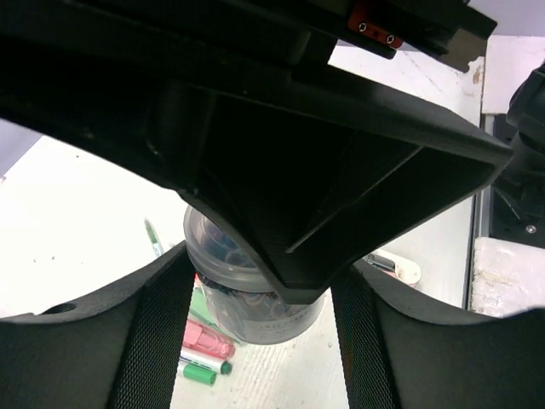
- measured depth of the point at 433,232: 38.1 centimetres
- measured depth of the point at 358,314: 10.1 centimetres
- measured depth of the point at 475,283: 33.7 centimetres
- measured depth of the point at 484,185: 6.7 centimetres
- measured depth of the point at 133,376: 8.2 centimetres
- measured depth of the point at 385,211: 8.6 centimetres
